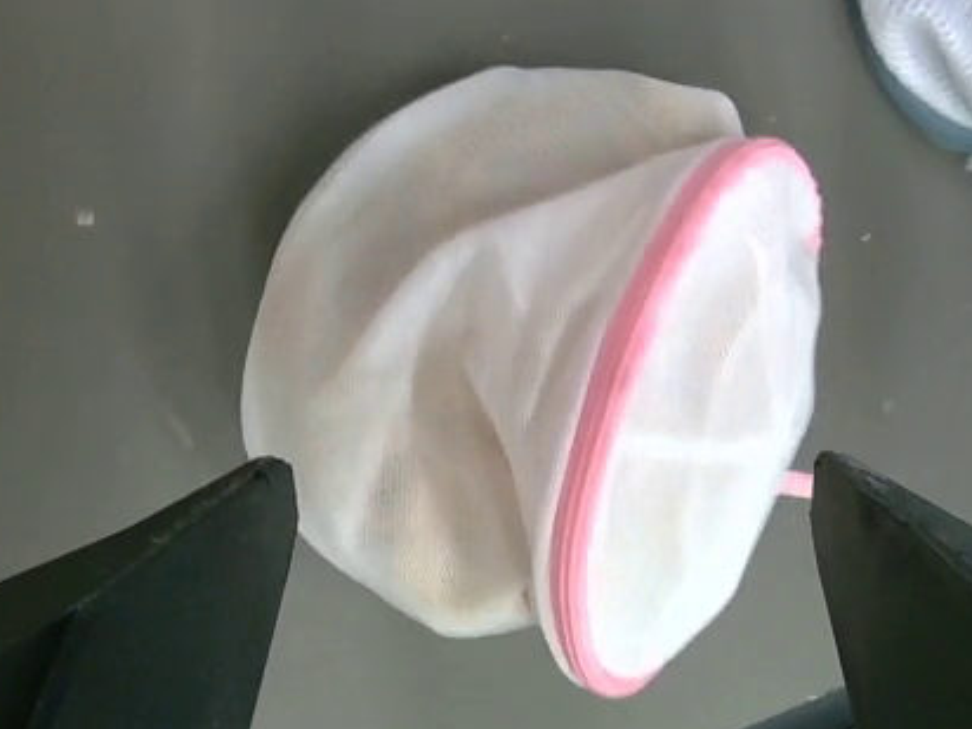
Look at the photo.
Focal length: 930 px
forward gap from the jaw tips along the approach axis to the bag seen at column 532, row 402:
0.046 meters
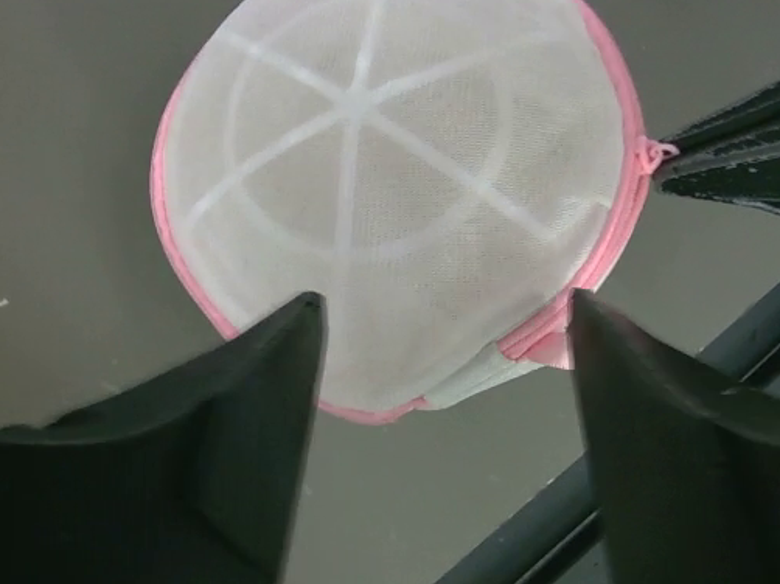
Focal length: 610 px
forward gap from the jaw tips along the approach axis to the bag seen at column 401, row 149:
0.045 meters
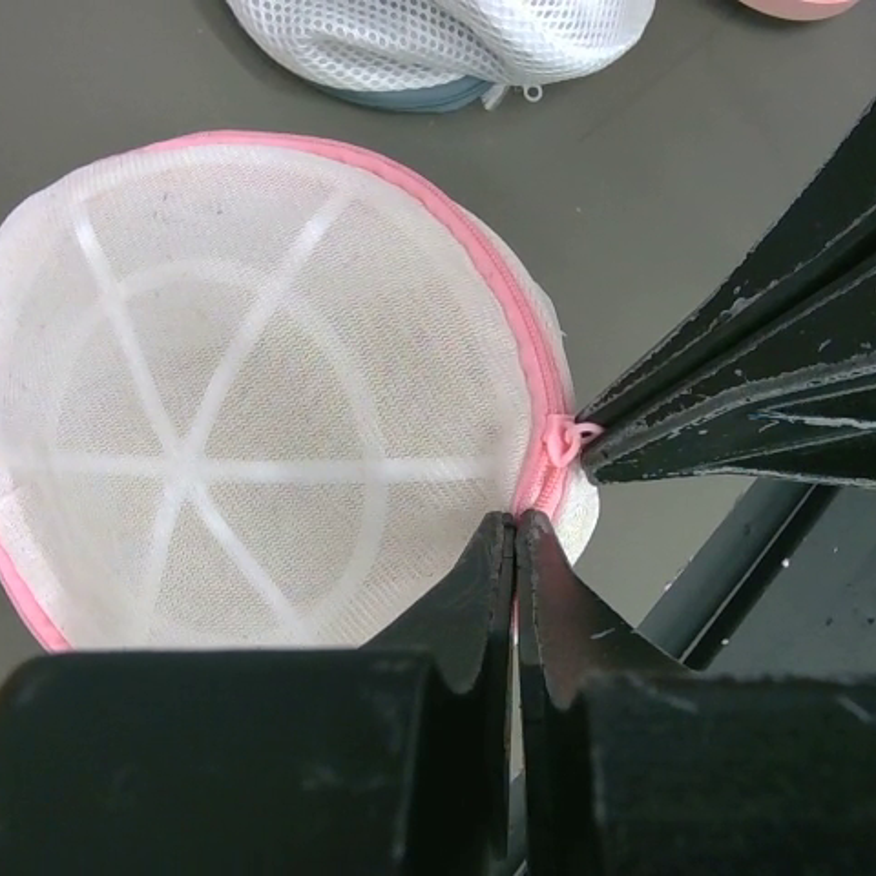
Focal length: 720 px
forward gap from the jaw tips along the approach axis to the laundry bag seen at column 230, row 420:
0.018 meters
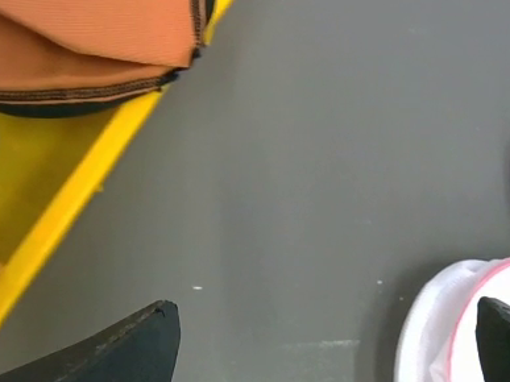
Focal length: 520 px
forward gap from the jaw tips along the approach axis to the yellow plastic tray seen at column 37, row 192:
0.128 meters
